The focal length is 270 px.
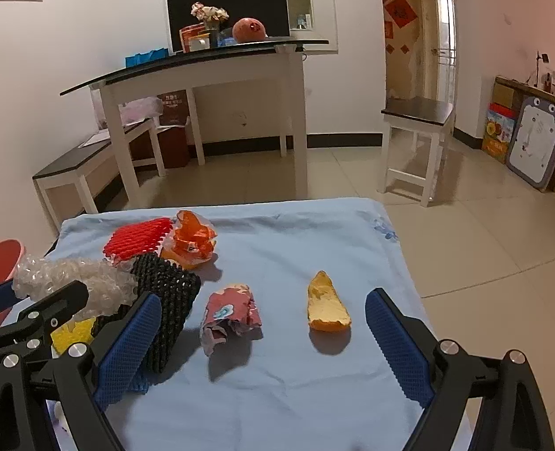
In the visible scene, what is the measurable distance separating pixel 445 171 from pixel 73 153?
2.280 m

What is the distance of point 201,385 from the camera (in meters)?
0.196

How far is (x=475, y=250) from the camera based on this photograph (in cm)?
99.8

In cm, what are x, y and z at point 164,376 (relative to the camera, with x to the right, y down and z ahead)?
(-9.9, 13.6, 20.1)

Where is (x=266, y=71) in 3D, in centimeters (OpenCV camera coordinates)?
(-2.7, -43.2, 68.0)

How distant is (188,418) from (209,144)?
6.470ft

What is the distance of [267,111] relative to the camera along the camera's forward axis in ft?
6.026

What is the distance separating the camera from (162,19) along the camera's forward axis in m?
1.370

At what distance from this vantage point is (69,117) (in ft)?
3.517

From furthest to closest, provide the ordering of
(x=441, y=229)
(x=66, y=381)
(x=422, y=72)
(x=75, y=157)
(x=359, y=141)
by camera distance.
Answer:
(x=422, y=72)
(x=359, y=141)
(x=441, y=229)
(x=75, y=157)
(x=66, y=381)

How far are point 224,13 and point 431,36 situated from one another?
2.622 m

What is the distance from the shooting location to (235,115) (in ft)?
6.025

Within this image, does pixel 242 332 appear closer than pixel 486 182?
Yes

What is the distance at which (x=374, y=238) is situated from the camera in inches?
13.25

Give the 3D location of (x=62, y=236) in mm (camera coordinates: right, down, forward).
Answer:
(-386, 23, 377)

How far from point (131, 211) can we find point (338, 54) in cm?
182.0

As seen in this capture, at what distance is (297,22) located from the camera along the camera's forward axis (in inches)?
59.37

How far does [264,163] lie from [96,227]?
1495 mm

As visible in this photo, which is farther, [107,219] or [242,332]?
[107,219]

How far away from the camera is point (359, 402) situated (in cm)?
17.4

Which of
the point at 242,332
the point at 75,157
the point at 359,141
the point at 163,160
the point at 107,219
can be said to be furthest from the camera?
the point at 359,141

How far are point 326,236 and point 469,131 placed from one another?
2.631 metres

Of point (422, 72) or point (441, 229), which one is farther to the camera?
point (422, 72)
